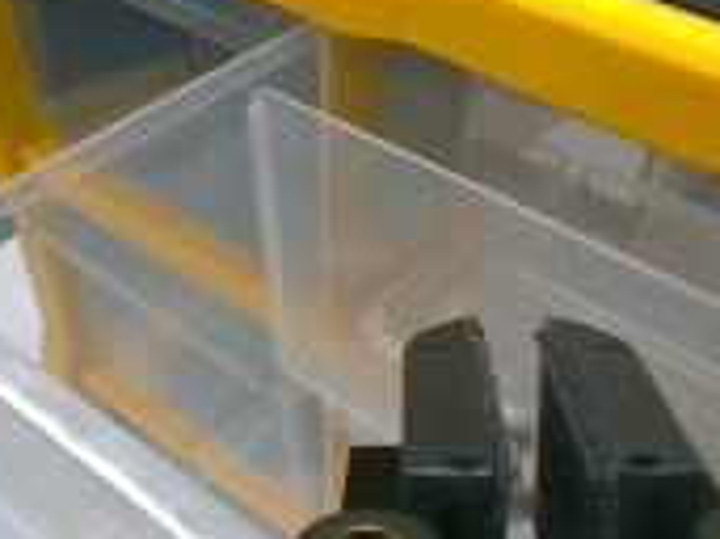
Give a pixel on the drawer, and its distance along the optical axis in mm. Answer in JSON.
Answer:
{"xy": [90, 258], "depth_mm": 160}

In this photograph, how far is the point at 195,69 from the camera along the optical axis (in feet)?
0.73

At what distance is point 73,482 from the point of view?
96mm

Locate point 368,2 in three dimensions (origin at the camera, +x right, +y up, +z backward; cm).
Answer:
(0.2, 4.6, -16.3)

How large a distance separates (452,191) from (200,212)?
50 mm

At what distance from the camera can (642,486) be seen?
73 millimetres

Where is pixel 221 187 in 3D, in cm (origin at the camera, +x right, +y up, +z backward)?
(-2.5, 1.5, -17.6)

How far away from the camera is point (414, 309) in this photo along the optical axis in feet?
0.57

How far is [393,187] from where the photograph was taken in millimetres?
160

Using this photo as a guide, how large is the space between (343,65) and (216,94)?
27 millimetres

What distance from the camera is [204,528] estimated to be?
81mm

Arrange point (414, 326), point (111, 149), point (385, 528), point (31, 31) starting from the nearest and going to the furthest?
point (385, 528)
point (111, 149)
point (414, 326)
point (31, 31)

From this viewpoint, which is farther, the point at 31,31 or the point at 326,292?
the point at 31,31

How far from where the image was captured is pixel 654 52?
135mm

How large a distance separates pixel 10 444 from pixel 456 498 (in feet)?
0.20

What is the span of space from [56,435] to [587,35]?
9.5cm

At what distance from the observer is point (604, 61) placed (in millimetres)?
141

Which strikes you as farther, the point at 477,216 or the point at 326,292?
the point at 326,292
